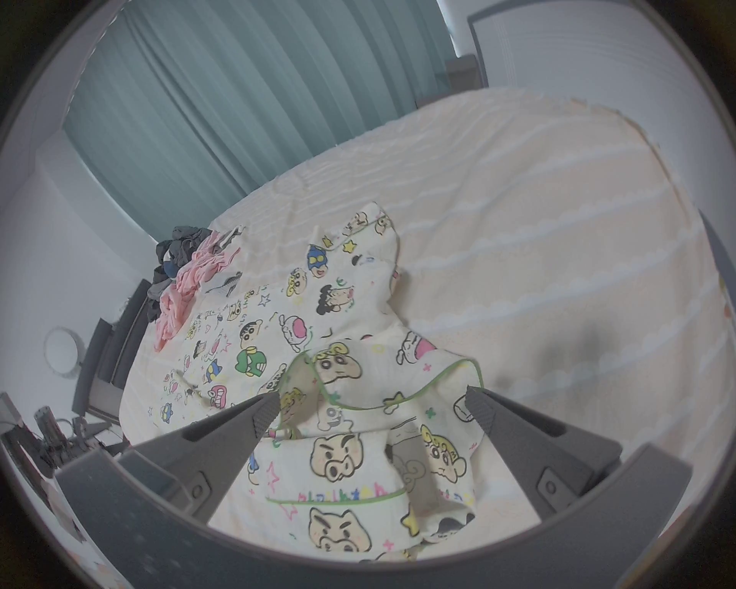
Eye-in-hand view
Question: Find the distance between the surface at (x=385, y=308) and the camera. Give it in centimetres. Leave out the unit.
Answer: 18.5

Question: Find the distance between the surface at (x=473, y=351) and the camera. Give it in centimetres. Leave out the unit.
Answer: 16.2

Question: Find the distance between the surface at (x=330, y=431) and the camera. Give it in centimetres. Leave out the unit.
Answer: 17.1

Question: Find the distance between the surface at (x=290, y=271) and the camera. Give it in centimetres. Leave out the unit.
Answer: 34.5

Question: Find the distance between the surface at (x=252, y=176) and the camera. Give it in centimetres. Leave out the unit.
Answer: 126.2

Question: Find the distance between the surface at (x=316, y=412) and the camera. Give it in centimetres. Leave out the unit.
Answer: 18.9

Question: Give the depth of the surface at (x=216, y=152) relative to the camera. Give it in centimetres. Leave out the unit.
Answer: 102.2

